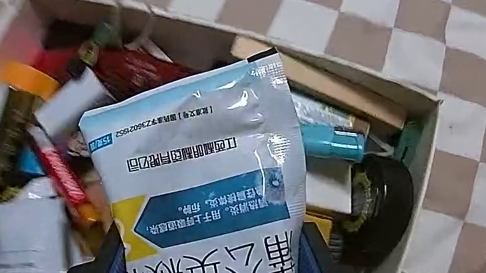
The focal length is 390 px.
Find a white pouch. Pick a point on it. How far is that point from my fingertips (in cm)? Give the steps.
Where the fingertips would meet: at (219, 239), depth: about 12.9 cm
White pouch: at (199, 160), depth: about 11.1 cm
Forward = object depth - fingertip depth = 11.1 - 12.9 = -1.8 cm
Right of the fingertips: about -0.6 cm
Down from the fingertips: about -2.8 cm
Distance = sqrt(forward^2 + right^2 + down^2) = sqrt((-1.8)^2 + (-0.6)^2 + (-2.8)^2) = 3.4 cm
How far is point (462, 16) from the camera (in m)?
0.237
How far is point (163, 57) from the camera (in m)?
0.233
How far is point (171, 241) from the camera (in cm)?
10.7
